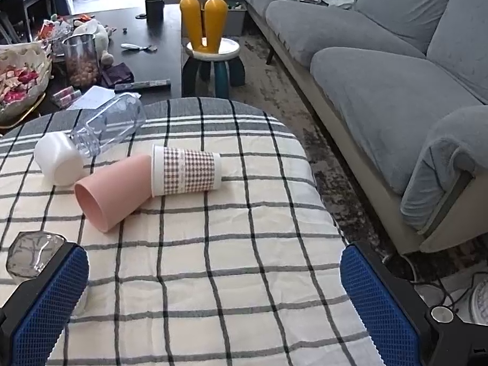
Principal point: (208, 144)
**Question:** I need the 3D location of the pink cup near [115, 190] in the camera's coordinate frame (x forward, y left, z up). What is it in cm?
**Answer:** (38.3, 11.7, -4.5)

